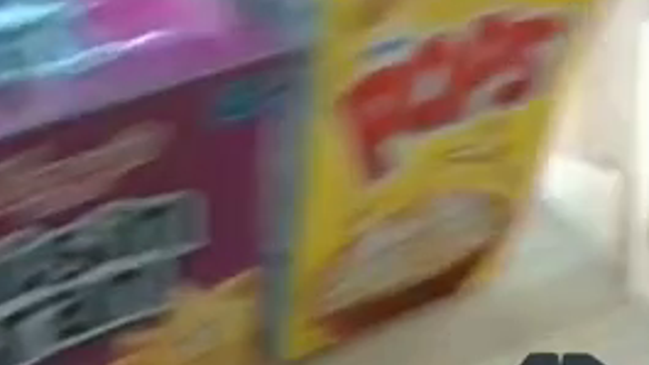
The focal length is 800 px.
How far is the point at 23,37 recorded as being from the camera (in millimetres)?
99

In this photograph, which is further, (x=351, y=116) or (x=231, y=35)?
(x=351, y=116)

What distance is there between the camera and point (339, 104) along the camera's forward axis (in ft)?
0.530

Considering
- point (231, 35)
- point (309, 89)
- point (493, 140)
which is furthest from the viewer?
point (493, 140)

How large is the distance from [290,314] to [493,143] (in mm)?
65

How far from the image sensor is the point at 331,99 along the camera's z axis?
0.525ft

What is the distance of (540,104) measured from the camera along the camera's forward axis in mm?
197

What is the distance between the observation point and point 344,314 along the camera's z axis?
207mm

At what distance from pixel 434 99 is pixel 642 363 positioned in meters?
0.120

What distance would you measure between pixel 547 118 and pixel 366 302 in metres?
0.068

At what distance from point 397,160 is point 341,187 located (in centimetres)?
1.5

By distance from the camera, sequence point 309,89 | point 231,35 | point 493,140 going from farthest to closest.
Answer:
point 493,140 → point 309,89 → point 231,35

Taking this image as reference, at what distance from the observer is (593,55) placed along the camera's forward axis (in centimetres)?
42.8

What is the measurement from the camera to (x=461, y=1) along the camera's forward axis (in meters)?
0.163

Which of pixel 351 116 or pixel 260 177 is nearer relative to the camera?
pixel 260 177

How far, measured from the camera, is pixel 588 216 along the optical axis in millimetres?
340

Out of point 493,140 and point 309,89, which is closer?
point 309,89

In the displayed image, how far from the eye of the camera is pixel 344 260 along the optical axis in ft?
0.631

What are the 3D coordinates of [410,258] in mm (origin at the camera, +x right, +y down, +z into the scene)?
(23, 20, 208)

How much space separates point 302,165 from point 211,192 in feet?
0.153

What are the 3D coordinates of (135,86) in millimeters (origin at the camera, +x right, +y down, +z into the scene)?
(-21, -11, 101)

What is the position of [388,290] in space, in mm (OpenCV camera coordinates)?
(17, 29, 212)

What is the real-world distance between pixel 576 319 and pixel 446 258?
0.056m
